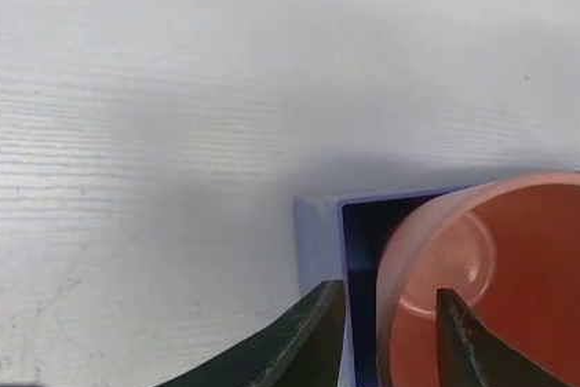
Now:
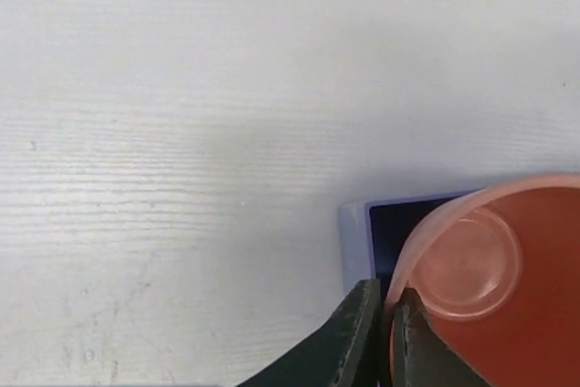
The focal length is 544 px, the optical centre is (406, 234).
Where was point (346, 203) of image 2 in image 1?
[307, 195]
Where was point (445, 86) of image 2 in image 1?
[410, 72]
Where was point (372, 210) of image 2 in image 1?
[346, 207]
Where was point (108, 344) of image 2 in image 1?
[28, 350]
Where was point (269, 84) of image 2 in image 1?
[221, 60]
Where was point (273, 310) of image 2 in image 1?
[221, 308]
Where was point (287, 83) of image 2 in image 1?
[241, 60]
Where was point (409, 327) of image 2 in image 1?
on the gripper
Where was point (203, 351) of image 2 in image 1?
[141, 355]
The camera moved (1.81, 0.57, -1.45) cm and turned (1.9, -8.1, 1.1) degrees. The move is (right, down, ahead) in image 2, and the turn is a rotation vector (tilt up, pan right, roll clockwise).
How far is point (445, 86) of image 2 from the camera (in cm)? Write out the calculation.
In image 1: (410, 72)
Lens distortion: small
Corrected for the turn = (410, 72) rotated by (-1.9, 8.1, -1.1) degrees = (484, 89)
Disparity in x = 484 - 445 = 39 px
Pixels from centre = 484 - 406 = 78 px
Depth = (focal length * move right - pixels from centre * move ahead) / disparity = (544 * 1.81 - 78 * (-1.45)) / 39 = (984.64 - (-113.1)) / 39 = 1097.74 / 39 = 28.1 cm
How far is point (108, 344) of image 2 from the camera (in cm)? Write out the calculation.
In image 1: (28, 350)
Lens distortion: too large to triangulate
Depth by eye ~ 25.0 cm
